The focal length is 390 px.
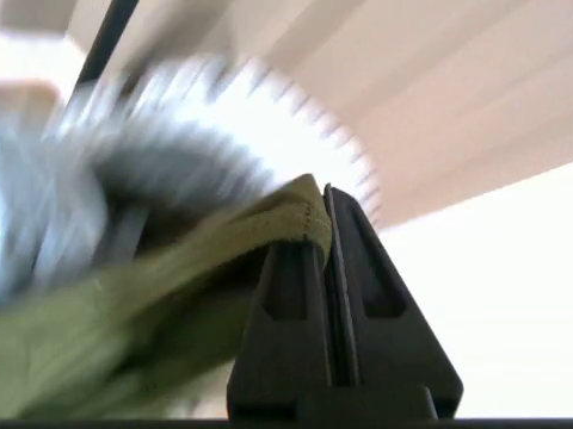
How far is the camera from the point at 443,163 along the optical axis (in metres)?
0.88

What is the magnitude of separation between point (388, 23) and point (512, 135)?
1.147 ft

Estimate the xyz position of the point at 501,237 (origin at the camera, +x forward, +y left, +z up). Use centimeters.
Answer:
(82.9, -46.5, -5.0)

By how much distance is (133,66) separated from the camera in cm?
78.8

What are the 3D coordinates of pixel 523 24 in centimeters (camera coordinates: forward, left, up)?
(61.9, -38.3, 30.8)

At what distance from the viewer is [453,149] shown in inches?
33.98

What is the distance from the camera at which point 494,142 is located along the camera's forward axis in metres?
0.80

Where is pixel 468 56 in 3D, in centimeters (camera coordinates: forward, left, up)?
(68.5, -32.4, 28.2)

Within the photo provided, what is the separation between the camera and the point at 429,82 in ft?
2.45

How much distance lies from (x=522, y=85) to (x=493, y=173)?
0.586 feet

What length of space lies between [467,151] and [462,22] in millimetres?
298

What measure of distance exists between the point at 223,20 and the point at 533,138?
24.74 inches

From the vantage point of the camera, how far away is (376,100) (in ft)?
2.63

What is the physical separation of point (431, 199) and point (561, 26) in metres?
0.40

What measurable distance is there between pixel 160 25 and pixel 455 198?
2.291ft

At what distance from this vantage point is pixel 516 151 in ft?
2.54

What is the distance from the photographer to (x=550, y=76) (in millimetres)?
696

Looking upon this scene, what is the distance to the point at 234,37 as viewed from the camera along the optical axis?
69.6cm
